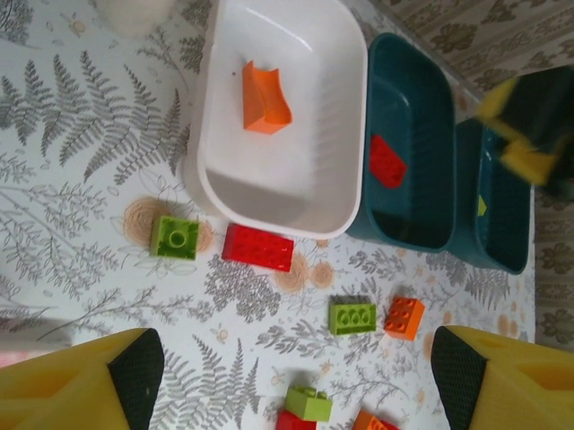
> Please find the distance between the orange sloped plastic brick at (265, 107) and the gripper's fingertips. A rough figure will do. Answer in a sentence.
The gap between the jaw tips and the orange sloped plastic brick at (265, 107) is about 26 cm.
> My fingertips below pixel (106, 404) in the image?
No.
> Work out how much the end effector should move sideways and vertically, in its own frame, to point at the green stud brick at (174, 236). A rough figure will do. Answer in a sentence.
In the end effector's frame, pointing the fingers straight at the green stud brick at (174, 236) calls for a shift of 9 cm to the left and 6 cm down.
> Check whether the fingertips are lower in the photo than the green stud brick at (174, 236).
Yes.
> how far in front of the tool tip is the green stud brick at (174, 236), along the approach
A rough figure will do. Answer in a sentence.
In the pointing direction, the distance still to close between the jaws and the green stud brick at (174, 236) is 17 cm.
